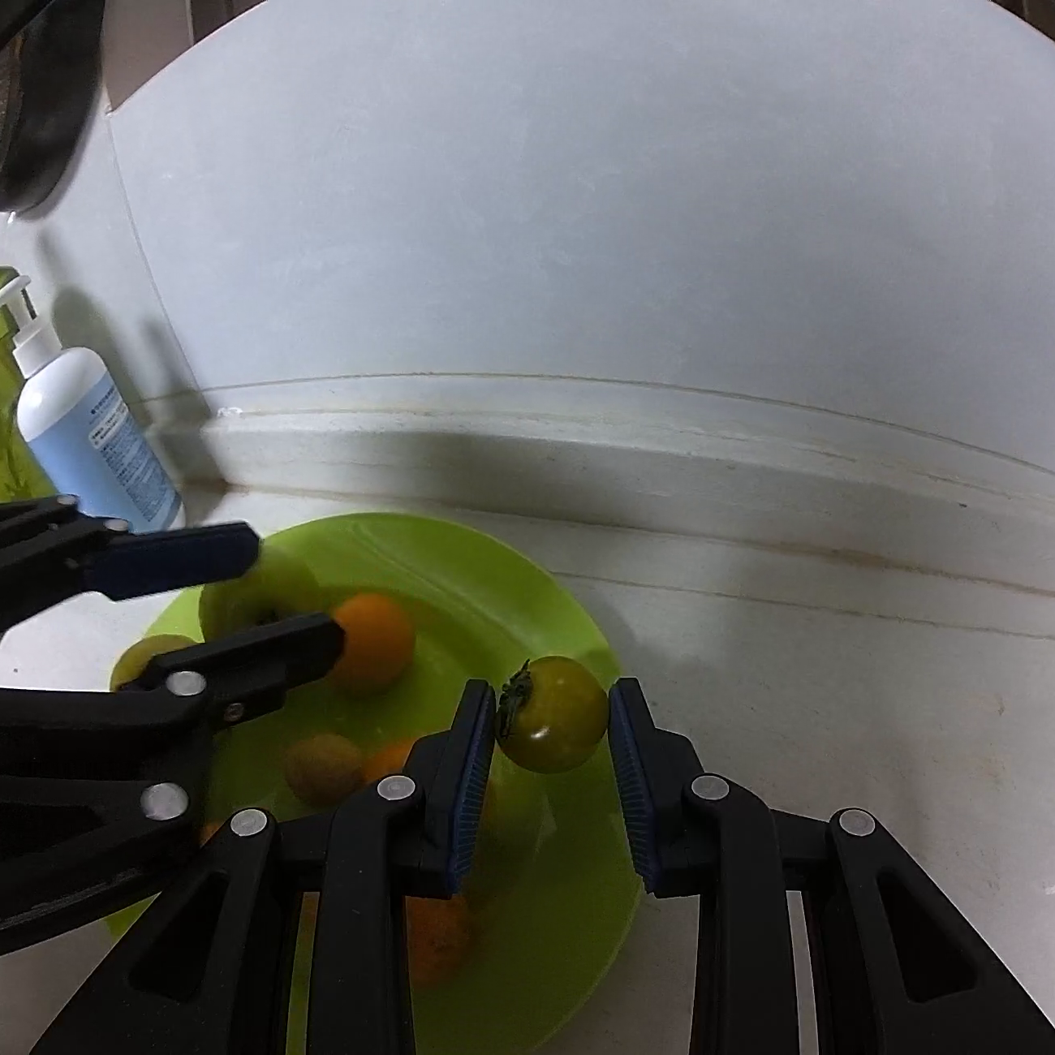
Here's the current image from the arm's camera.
- the green tomato seen at (550, 723) ↔ the orange-yellow fruit seen at (379, 628) distance: 7.7 cm.
- object width the green tomato seen at (550, 723): 2.8 cm.
- camera depth of the green tomato seen at (550, 723): 11.0 cm.
